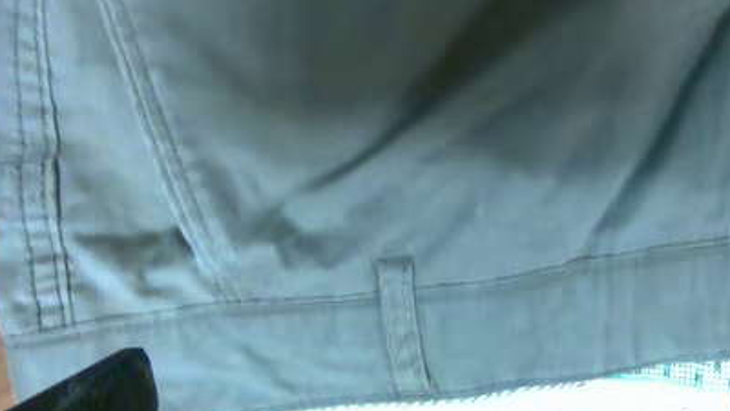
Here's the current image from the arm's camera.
How far is the spot at (495, 94) from me, looking through this camera? Give it in centimetres. Answer: 17.0 cm
Please compare the spot at (157, 267) and the spot at (654, 176) and say which is nearer to the camera. Answer: The spot at (654, 176)
What's the depth of the spot at (672, 304) in this frame? Give it in centimetres. Answer: 17.3 cm
How far does the camera sit from the spot at (475, 200)? Give it in centimetres. Answer: 17.6 cm
